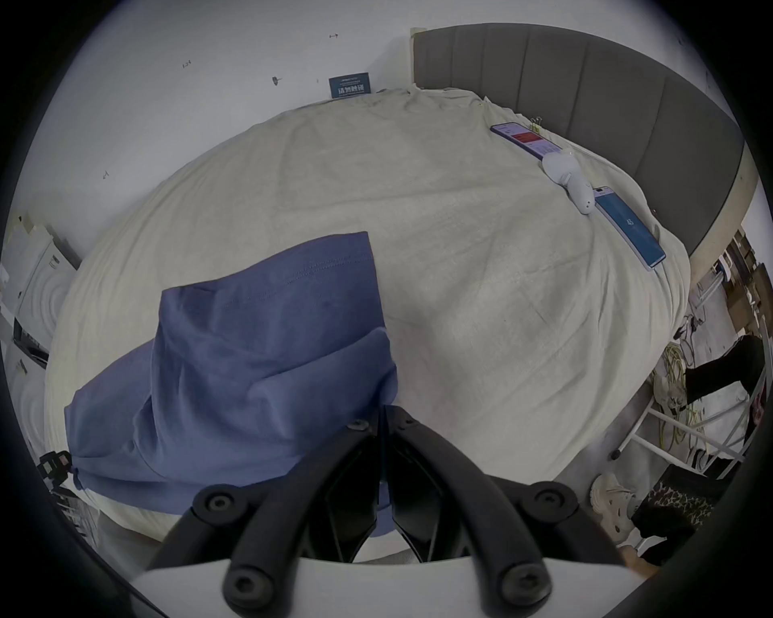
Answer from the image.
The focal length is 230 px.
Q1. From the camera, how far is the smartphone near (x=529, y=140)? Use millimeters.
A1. 294

